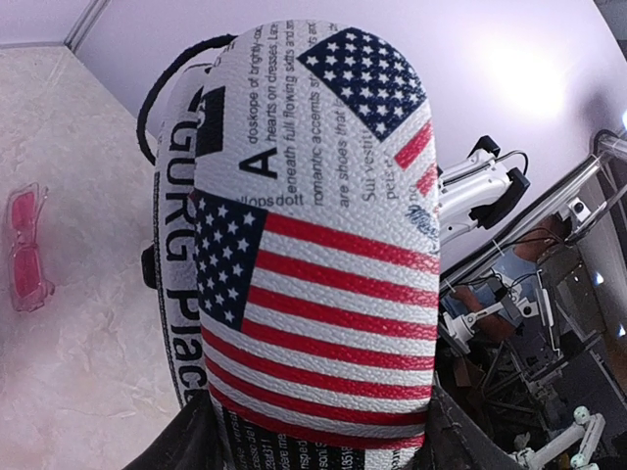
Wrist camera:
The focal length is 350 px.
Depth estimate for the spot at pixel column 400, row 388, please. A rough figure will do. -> 7cm
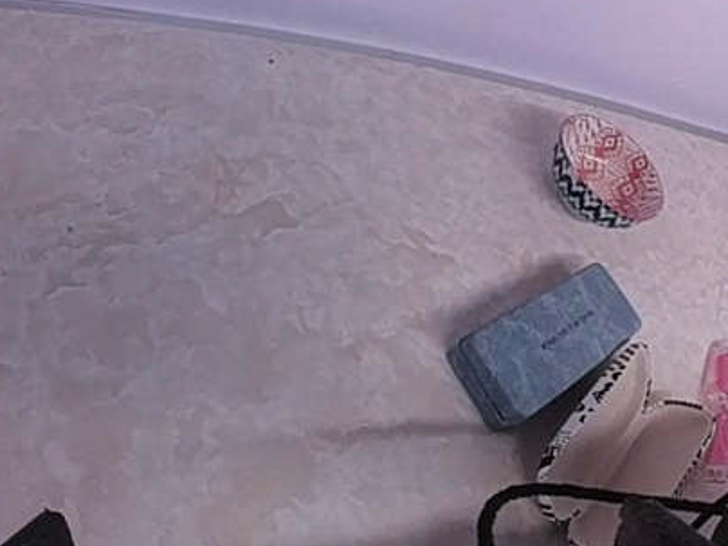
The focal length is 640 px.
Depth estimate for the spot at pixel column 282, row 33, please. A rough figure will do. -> 55cm
